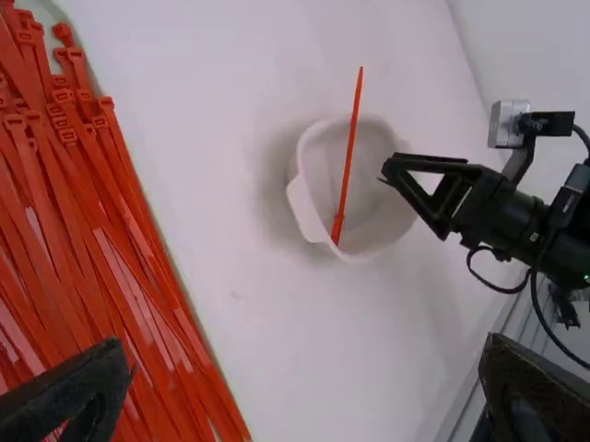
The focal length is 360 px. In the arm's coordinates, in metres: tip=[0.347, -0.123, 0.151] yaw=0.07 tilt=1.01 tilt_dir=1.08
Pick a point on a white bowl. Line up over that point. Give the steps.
White bowl: pixel (378, 215)
Spot straight below the gripper: (115, 353)
Gap right in the image: about 0.277 m
Gap up in the image: about 0.161 m
Image right, in the arm's axes = (cos(yaw), sin(yaw)) = (cos(0.07), sin(0.07)) = (0.998, 0.070)
Image up, in the arm's axes = (-sin(yaw), cos(yaw)) = (-0.070, 0.998)
Move = gap right * image right + gap up * image up = 0.277 * (0.998, 0.070) + 0.161 * (-0.070, 0.998) = (0.265, 0.180) m
Goal = tip + move = (0.347, -0.123) + (0.265, 0.180) = (0.612, 0.057) m
Length of the move = sqrt(0.265^2 + 0.180^2) = 0.320 m
Already lined up (within 0.02 m)? 0.320 >= 0.02, so no
